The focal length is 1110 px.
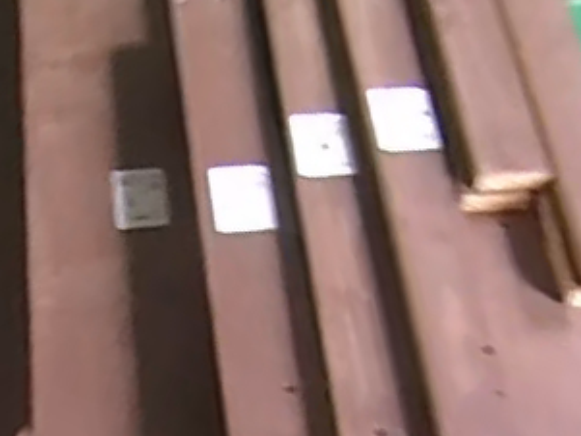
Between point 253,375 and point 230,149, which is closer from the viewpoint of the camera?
point 253,375

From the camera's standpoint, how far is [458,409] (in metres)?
0.684

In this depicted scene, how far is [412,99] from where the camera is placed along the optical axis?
84.4 centimetres

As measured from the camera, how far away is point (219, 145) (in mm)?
861

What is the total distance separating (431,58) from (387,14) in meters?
0.065

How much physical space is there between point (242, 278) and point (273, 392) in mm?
96

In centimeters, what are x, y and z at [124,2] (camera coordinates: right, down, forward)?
(-15.4, -20.0, 103.8)

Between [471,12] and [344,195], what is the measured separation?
0.188m

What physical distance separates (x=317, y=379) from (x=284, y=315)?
5.8 centimetres

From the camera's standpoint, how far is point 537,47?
834 mm

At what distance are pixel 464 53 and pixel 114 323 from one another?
1.080ft

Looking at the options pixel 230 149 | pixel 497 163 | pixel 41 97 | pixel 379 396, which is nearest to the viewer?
pixel 379 396

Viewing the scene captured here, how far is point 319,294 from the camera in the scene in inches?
29.71

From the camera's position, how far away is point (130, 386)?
0.787 meters

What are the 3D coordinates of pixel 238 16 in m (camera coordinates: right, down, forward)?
(-0.044, -0.169, 0.942)

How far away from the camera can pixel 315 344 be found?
29.36 inches

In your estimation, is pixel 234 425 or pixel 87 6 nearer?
pixel 234 425

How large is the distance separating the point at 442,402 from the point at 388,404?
0.116 ft

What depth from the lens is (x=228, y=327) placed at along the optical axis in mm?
763

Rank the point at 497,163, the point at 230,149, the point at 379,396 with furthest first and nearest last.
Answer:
the point at 230,149 > the point at 497,163 > the point at 379,396

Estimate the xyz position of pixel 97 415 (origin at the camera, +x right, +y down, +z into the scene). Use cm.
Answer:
(-13.4, 13.7, 76.3)

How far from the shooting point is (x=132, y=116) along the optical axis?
0.960 metres

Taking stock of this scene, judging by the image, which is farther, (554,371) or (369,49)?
(369,49)
